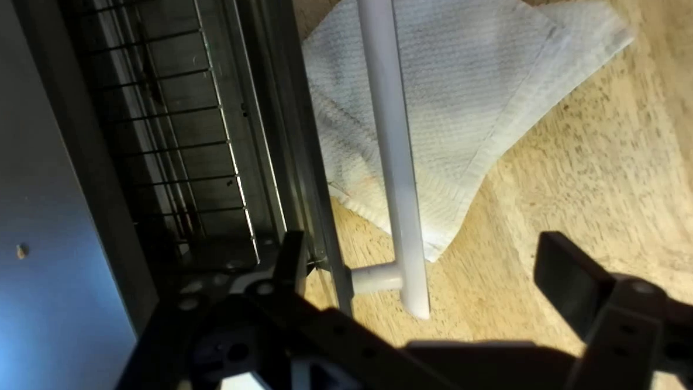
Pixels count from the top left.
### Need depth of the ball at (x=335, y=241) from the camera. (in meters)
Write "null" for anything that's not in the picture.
null

